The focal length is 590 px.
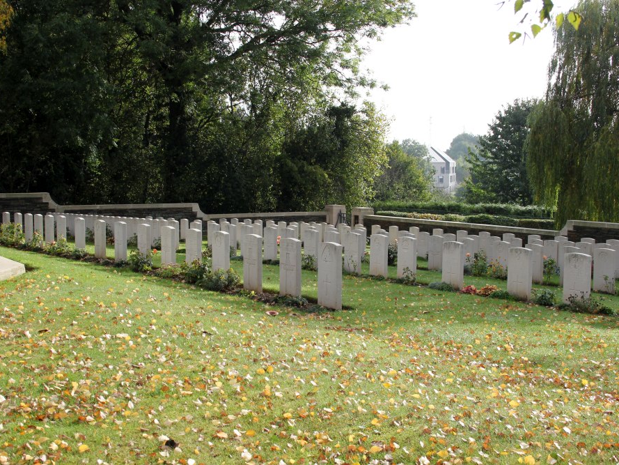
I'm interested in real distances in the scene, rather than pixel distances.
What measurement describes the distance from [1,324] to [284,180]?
832 inches

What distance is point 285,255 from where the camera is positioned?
10629mm

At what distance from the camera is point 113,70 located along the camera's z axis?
24.7 metres

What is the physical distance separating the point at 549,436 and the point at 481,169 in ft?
147

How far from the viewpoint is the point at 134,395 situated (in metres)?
5.33

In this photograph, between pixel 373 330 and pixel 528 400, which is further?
pixel 373 330

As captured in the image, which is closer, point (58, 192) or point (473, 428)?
point (473, 428)

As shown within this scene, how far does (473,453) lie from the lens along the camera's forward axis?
4370 millimetres

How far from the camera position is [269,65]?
25.5 m

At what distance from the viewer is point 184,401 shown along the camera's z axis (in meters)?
5.26

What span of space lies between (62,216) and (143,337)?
1056 centimetres

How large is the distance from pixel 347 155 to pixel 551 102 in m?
10.3

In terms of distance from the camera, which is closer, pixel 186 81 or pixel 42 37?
pixel 42 37

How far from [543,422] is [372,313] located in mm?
5099

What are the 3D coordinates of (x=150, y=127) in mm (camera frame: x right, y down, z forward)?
(-7247, -4783, 27078)

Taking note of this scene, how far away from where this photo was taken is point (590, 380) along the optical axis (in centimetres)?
639

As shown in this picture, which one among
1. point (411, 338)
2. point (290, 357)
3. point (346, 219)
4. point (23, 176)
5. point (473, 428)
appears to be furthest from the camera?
point (346, 219)

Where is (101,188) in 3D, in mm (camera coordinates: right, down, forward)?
(-8788, -1853, 25187)

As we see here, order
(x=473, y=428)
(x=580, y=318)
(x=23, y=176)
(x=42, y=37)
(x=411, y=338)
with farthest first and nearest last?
(x=23, y=176), (x=42, y=37), (x=580, y=318), (x=411, y=338), (x=473, y=428)

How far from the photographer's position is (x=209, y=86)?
2445 centimetres

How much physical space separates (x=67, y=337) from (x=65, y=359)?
840 millimetres

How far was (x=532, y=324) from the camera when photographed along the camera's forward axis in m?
9.18

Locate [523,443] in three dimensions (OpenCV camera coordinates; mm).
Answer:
(1639, 1612, 4506)
